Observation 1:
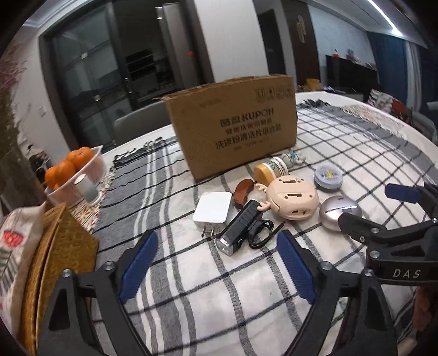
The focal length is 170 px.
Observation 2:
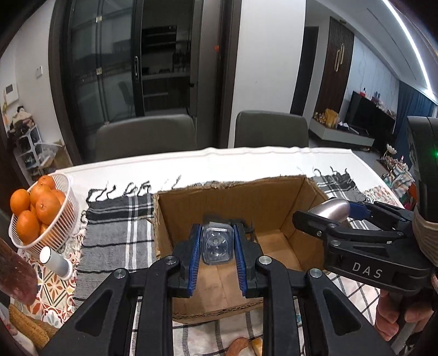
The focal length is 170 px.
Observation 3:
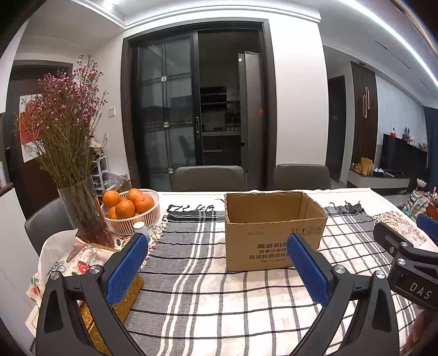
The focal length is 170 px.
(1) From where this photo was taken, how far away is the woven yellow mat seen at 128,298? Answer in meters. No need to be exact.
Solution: Around 0.26 m.
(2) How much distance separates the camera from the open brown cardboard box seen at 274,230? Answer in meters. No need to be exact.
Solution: Around 0.32 m.
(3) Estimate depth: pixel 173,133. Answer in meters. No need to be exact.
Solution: Around 1.64 m.
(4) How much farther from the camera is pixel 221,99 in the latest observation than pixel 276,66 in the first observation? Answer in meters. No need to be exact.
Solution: 0.71 m.
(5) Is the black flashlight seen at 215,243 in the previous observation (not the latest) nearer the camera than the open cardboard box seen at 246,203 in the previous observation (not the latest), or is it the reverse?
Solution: The black flashlight.
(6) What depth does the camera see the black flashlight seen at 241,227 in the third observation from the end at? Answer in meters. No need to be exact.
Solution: Around 0.18 m.
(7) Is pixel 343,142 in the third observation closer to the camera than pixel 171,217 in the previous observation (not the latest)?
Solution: No.
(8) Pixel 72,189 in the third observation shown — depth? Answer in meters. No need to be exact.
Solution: Around 0.31 m.
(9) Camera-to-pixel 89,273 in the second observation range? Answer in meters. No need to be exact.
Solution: Around 0.22 m.
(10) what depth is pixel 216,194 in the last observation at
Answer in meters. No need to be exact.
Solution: Around 0.81 m.
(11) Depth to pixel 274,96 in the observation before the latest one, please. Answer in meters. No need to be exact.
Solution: Around 1.26 m.
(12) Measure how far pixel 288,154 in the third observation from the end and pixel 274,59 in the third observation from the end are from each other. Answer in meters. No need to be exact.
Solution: Around 3.39 m.
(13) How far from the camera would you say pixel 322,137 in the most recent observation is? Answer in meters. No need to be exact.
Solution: Around 1.44 m.
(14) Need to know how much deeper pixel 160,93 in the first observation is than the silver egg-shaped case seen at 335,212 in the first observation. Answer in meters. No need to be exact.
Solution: Around 2.50 m.
